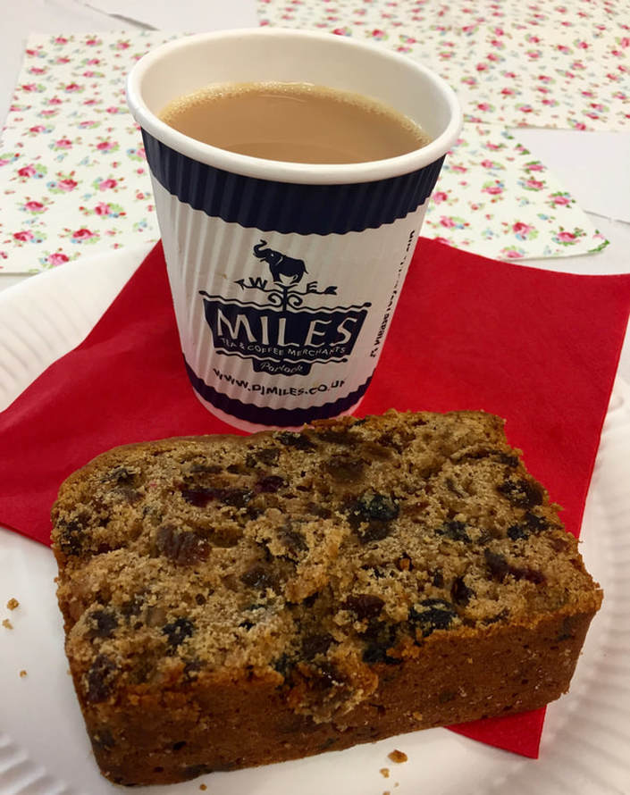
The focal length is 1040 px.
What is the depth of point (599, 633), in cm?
26.1
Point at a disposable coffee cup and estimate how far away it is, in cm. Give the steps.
Location: (288, 224)
Opposite edges: (281, 424), (291, 31)
Span in the image = √((291 − 281)² + (424 − 31)²) = 393 px
Physical span ≈ 9.9 cm
Distance from the camera = focal length × physical span ÷ span in the image = 1040 × 9.9 ÷ 393 = 26.2 cm
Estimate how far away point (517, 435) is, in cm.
30.4
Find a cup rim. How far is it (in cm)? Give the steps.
Location: (289, 166)
Opposite edges: (129, 102), (456, 139)
Span in the image = √((456 − 129)² + (139 − 102)²) = 329 px
Physical span ≈ 7.4 cm
Distance from the camera = focal length × physical span ÷ span in the image = 1040 × 7.4 ÷ 329 = 23.4 cm
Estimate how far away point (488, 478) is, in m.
0.264
